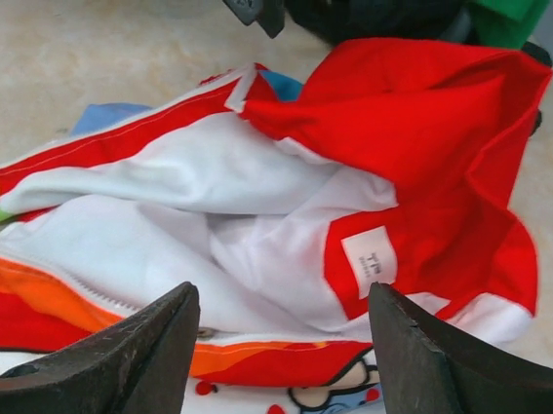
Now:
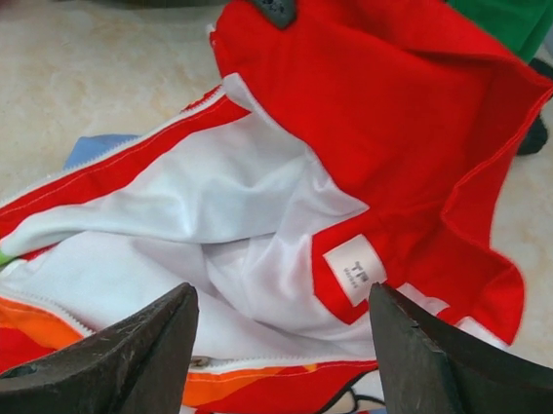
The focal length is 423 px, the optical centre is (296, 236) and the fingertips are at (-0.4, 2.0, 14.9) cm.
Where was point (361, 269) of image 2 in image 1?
[376, 260]
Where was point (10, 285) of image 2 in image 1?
[8, 245]
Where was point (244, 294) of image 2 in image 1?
[249, 269]
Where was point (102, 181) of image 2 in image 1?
[112, 148]
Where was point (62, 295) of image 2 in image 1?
[64, 256]
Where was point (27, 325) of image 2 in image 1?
[24, 288]
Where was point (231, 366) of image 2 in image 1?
[236, 339]
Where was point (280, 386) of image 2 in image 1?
[287, 359]
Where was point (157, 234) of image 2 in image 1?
[164, 200]
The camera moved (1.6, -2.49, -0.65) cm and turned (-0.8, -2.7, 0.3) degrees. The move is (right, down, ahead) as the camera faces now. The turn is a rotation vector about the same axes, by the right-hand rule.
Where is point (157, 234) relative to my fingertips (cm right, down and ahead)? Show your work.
Same point in image 1: (164, 200)
Lens distortion: small
Without the rotation = (164, 200) rotated by (0.8, 2.7, -0.3) degrees = (185, 195)
Shift in y = 195 - 234 = -39 px
Pixels from centre = 195 - 236 = -41 px
Depth = (focal length * move down - pixels from centre * move ahead) / shift = (423 * (-2.49) - (-41) * (-0.65)) / (-39) = (-1053.27 - 26.65) / (-39) = -1079.92 / (-39) = 27.7 cm
Right of the camera = (x - centre x) * depth / focal length = (157 - 296) * 27.7 / 423 = -9.1 cm
Down from the camera = (y - centre y) * depth / focal length = (234 - 236) * 27.7 / 423 = -0.1 cm
From the fingertips = (right, down, depth) - fingertips = (-9.1, -0.1, 27.7) - (-0.4, 2.0, 14.9) = (-8.7, -2.1, 12.8) cm
Is that point where the fingertips would close? no
